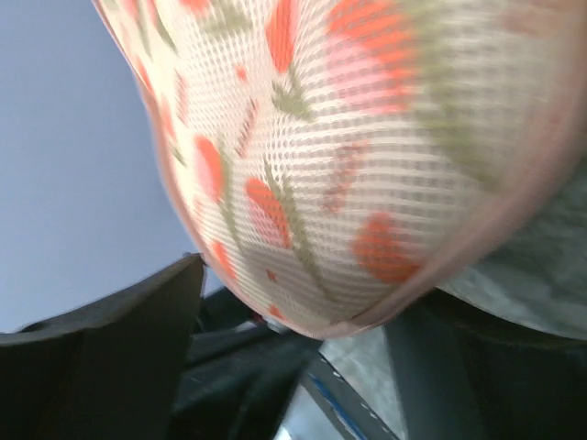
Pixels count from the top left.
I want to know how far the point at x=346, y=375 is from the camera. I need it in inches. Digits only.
12.7
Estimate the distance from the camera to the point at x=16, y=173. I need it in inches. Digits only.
21.8
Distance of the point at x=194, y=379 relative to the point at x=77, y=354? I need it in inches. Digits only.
4.3
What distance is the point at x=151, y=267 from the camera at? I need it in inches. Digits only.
28.9
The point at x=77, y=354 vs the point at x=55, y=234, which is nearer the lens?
point at x=77, y=354
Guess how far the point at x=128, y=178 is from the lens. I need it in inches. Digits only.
25.3
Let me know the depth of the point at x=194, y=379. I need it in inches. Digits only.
6.5
